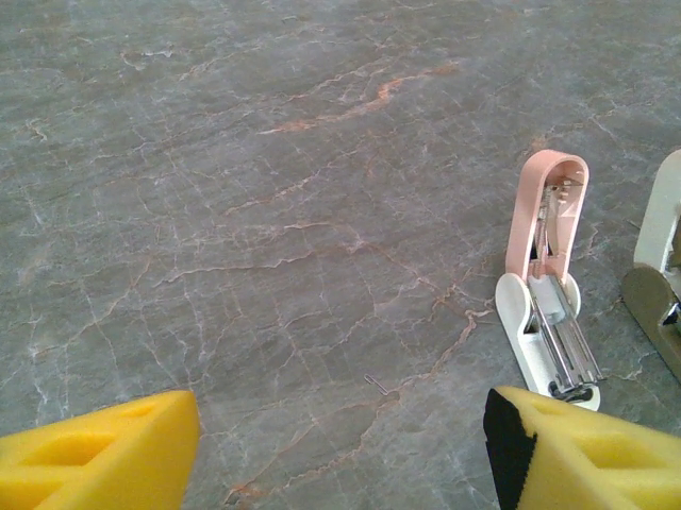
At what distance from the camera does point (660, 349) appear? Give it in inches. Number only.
7.8
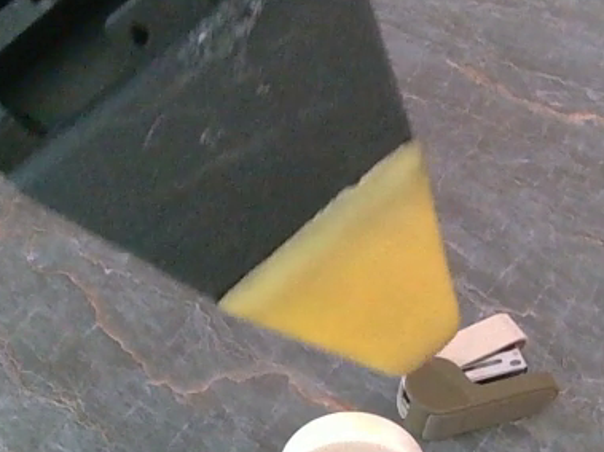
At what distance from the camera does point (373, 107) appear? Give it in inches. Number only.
3.4
